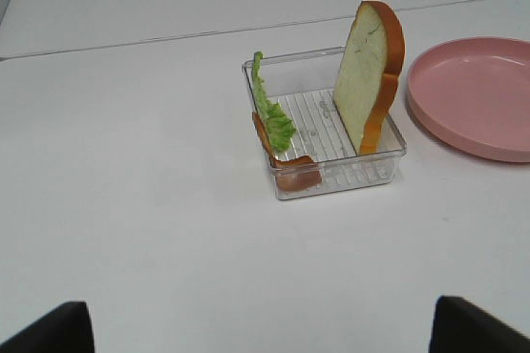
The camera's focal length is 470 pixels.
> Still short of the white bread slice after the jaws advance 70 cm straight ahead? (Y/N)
N
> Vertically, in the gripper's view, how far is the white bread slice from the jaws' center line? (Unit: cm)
up: 4.7 cm
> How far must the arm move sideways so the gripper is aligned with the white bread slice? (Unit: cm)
right: 11.4 cm
